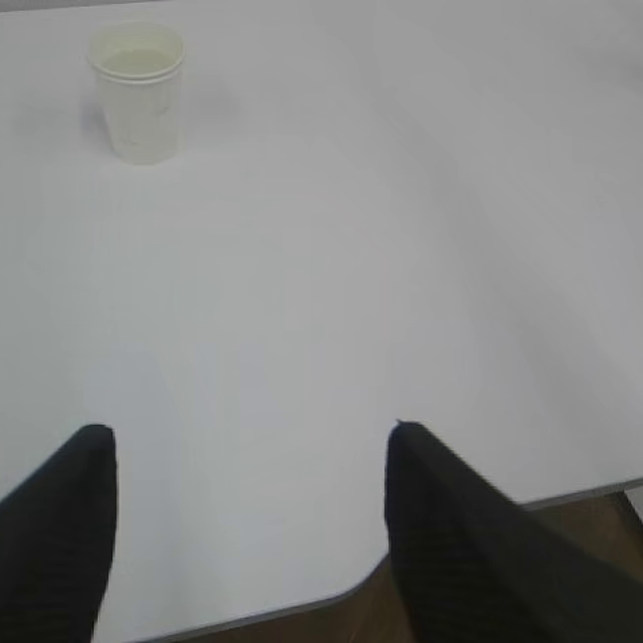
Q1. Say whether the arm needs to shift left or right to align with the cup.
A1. Left

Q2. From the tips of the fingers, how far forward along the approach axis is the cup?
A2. 39.1 cm

